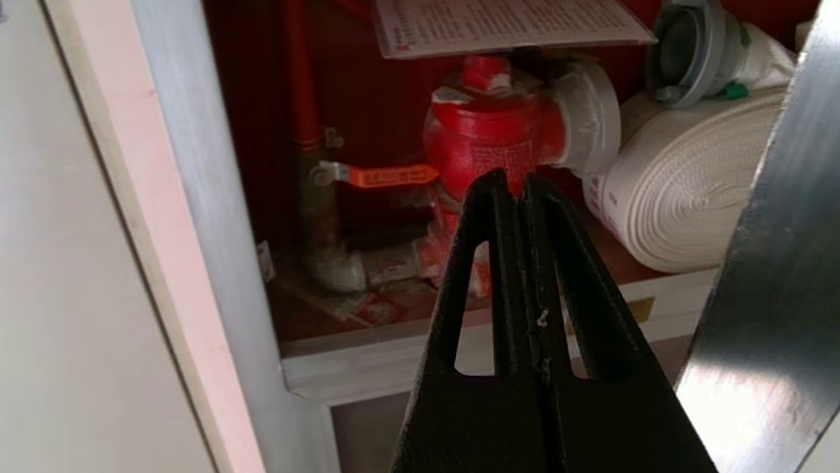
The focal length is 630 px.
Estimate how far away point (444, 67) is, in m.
0.60
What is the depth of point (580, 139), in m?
0.56
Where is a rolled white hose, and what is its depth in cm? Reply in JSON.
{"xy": [690, 189], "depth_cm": 62.4}
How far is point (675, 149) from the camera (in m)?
0.59
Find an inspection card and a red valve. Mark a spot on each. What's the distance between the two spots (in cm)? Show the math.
Inspection card: pixel (509, 14), depth ≈ 48.8 cm
Red valve: pixel (483, 135), depth ≈ 52.6 cm
Offset in the image plane ≈ 9.2 cm
Depth offset = 52.6 - 48.8 = 3.8 cm
Distance = √(offset in the image plane² + depth offset²) = √(9.2² + 3.8²) = 10.0 cm
